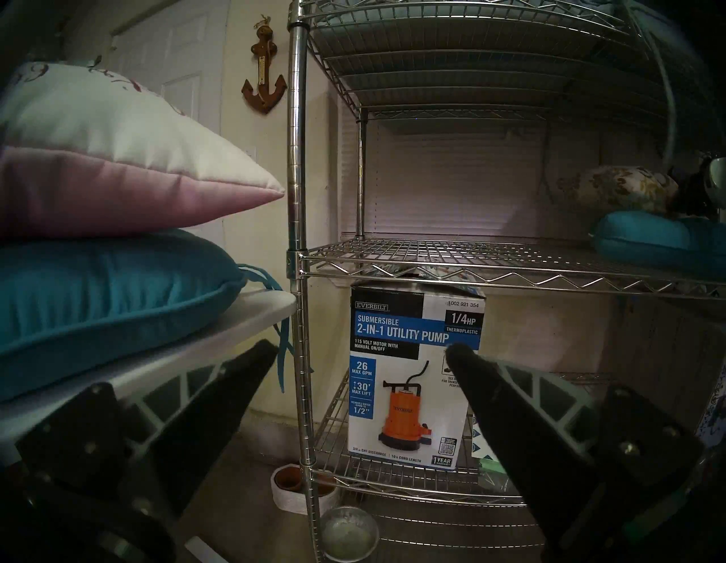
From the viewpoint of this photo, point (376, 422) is 470 mm away.
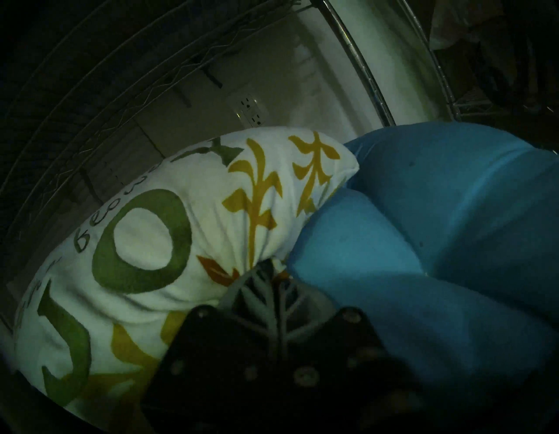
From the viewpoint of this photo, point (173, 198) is 103 mm away.
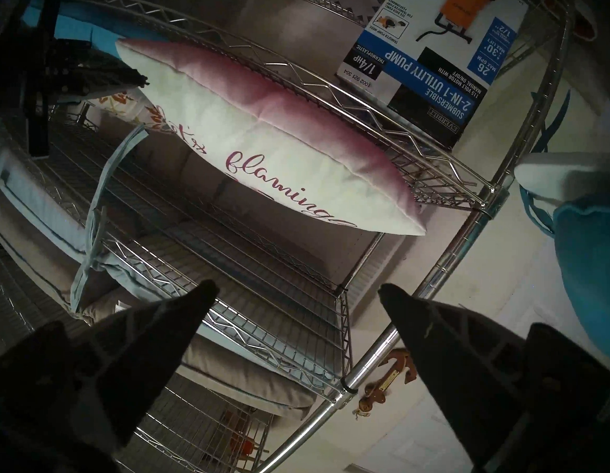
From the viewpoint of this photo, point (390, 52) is 327 mm away.
